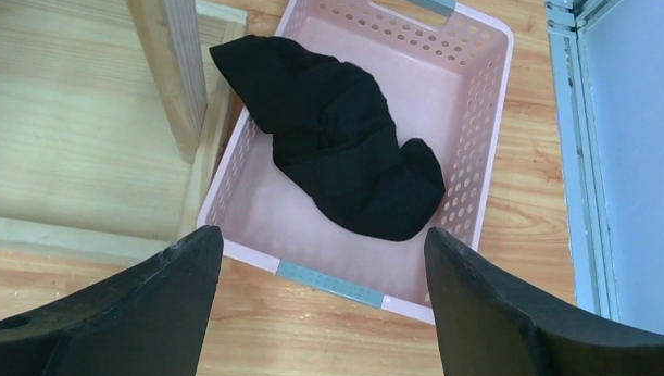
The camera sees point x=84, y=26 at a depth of 43.7 centimetres.
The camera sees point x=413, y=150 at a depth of 44.1 centimetres.
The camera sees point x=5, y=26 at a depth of 42.2 centimetres.
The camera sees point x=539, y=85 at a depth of 54.0 centimetres.
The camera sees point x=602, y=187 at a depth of 56.3 centimetres.
